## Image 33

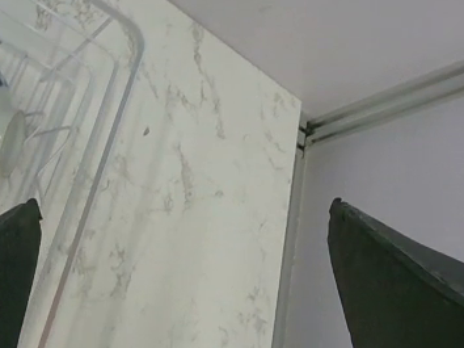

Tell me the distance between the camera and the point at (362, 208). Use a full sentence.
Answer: The estimated depth of the point at (362, 208) from the camera is 658 mm.
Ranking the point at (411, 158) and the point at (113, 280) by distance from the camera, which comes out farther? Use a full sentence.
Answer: Between the point at (411, 158) and the point at (113, 280), the object deeper in the scene is the point at (411, 158).
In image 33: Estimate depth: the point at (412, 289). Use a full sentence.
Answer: The distance from the camera to the point at (412, 289) comes out to 98 mm.
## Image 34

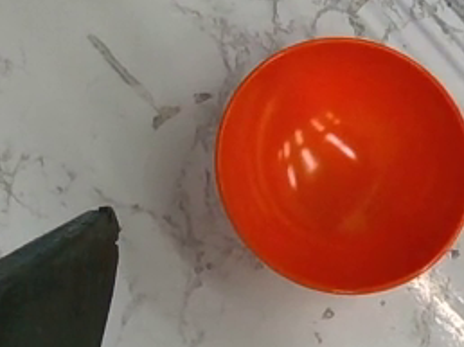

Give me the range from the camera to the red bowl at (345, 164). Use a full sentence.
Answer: The red bowl at (345, 164) lies at roughly 326 mm from the camera.
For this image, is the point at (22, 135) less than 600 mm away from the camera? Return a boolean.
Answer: true
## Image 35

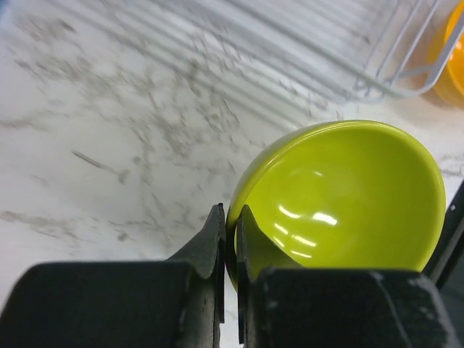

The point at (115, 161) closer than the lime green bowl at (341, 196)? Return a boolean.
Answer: false
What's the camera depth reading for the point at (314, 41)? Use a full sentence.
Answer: The point at (314, 41) is at a depth of 288 mm.
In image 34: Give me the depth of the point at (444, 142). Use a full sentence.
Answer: From the look of it, the point at (444, 142) is 309 mm from the camera.
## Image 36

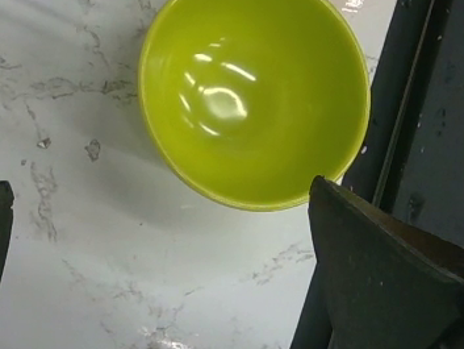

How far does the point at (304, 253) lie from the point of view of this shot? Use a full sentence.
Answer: The point at (304, 253) appears at a camera distance of 300 mm.
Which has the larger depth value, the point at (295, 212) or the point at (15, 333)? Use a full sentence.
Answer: In terms of distance to the camera, between the point at (295, 212) and the point at (15, 333) the larger belongs to the point at (295, 212).
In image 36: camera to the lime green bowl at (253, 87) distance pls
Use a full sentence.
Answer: The lime green bowl at (253, 87) sits 272 mm from the camera.
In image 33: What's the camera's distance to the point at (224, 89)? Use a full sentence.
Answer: The picture puts the point at (224, 89) at a depth of 632 mm.
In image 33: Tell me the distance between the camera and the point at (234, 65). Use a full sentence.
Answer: The point at (234, 65) appears at a camera distance of 656 mm.
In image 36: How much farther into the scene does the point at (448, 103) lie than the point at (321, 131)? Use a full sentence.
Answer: The point at (448, 103) is more remote from the camera than the point at (321, 131) by 77 mm.
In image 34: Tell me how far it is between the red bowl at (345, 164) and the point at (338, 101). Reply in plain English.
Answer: Straight-line distance, the red bowl at (345, 164) to the point at (338, 101): 30 mm.
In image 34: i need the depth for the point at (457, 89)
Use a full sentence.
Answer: Seen from the camera, the point at (457, 89) lies at a depth of 367 mm.
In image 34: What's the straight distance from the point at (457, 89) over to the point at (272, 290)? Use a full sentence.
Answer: The estimated distance from the point at (272, 290) to the point at (457, 89) is 146 mm.
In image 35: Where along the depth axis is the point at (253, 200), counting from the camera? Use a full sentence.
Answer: The z-distance from the camera to the point at (253, 200) is 161 mm.
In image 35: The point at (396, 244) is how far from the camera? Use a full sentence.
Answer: The point at (396, 244) lies at roughly 160 mm from the camera.
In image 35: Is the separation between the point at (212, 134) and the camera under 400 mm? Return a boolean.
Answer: true
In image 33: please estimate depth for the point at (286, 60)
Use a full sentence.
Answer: From the look of it, the point at (286, 60) is 666 mm from the camera.
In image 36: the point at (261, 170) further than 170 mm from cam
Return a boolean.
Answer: true
